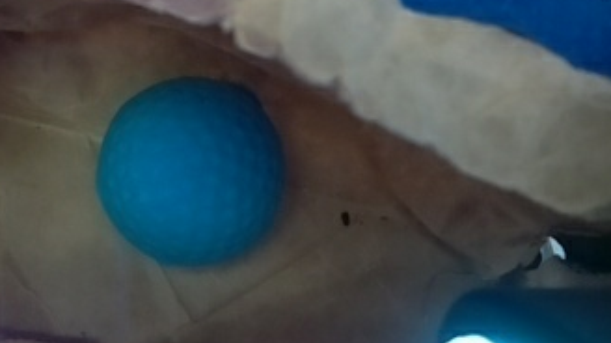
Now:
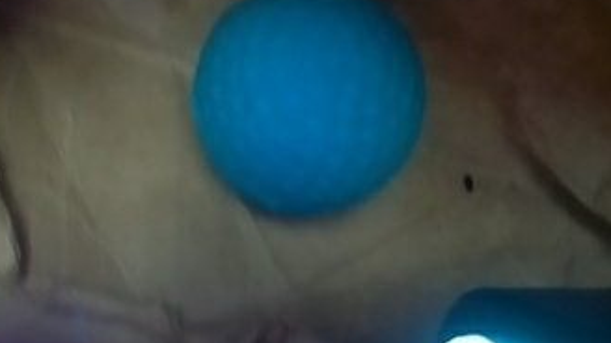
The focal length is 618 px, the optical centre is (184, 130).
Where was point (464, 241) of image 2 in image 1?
[338, 270]
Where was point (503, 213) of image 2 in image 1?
[372, 243]
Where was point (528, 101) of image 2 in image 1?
[385, 153]
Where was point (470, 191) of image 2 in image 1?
[347, 225]
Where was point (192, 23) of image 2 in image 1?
[102, 104]
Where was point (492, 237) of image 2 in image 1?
[362, 265]
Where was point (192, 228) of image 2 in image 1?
[108, 278]
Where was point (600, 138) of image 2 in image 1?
[444, 183]
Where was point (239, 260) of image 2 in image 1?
[147, 301]
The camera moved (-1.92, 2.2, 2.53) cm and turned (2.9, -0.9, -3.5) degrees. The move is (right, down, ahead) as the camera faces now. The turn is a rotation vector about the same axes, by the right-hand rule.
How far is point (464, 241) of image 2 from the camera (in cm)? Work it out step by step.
Same point in image 1: (338, 270)
Lens distortion: small
With the camera's turn undone = (338, 270) rotated by (-2.9, 0.9, 3.5) degrees = (341, 314)
Parallax in x = 341 - 464 = -123 px
Pixels from centre = 341 - 184 = 157 px
Depth = (focal length * move right - pixels from centre * move ahead) / parallax = (618 * (-1.92) - 157 * 2.53) / (-123) = (-1186.56 - 397.21) / (-123) = -1583.77 / (-123) = 12.9 cm
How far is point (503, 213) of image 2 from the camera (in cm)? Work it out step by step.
Same point in image 1: (372, 243)
Lens distortion: too large to triangulate
Depth ~ 12.7 cm
